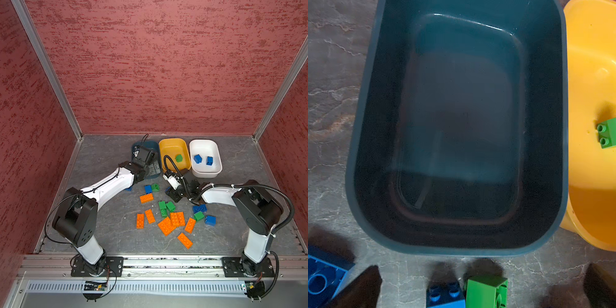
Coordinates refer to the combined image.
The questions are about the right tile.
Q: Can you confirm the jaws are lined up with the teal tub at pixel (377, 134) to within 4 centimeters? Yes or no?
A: no
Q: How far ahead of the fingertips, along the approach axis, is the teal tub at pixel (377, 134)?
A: 10.3 centimeters
